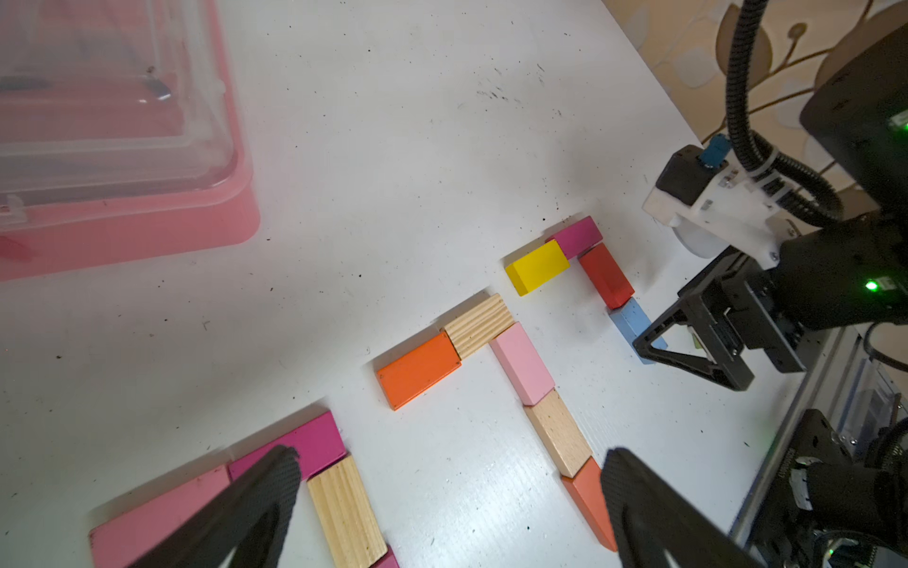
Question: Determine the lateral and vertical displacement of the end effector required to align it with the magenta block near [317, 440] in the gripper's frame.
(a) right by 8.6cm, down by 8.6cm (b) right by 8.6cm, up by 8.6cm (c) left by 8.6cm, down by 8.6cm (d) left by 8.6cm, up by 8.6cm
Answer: c

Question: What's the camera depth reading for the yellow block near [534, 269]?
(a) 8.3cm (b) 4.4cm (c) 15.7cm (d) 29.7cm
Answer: d

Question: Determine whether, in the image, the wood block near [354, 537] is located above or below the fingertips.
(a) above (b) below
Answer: b

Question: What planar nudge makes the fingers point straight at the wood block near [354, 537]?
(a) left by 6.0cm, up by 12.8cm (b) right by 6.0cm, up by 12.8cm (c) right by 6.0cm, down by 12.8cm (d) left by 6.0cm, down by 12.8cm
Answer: d

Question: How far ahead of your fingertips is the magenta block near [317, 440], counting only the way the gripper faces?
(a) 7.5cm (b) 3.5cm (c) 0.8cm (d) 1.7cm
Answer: a

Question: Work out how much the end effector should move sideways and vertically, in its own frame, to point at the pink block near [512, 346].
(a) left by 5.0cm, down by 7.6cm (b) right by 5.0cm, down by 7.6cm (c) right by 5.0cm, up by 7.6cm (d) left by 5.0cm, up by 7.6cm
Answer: b

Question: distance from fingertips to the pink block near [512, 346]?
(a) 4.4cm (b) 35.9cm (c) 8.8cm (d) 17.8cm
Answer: d

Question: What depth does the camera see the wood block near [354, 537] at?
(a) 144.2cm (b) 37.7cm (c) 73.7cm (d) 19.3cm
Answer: d

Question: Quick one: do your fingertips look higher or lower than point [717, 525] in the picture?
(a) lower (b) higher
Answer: b

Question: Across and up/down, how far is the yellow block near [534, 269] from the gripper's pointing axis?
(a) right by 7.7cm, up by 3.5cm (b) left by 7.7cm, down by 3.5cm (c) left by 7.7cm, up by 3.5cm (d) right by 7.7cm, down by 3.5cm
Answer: d

